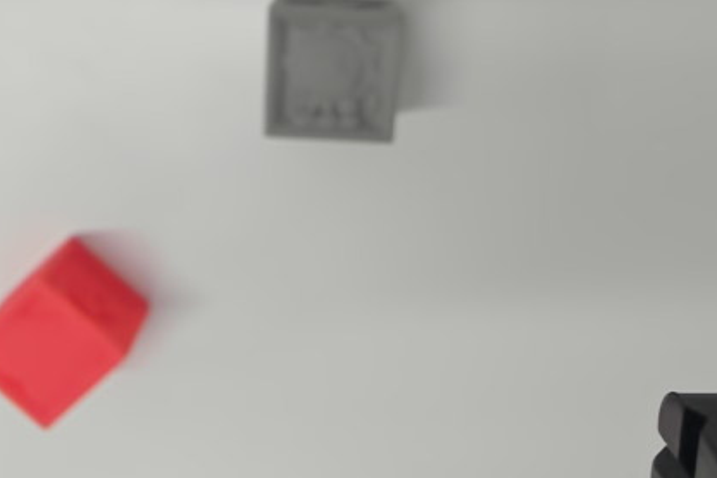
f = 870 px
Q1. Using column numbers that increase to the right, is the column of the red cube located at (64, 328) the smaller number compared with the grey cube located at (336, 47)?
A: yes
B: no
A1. A

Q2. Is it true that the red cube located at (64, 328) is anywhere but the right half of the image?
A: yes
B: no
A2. A

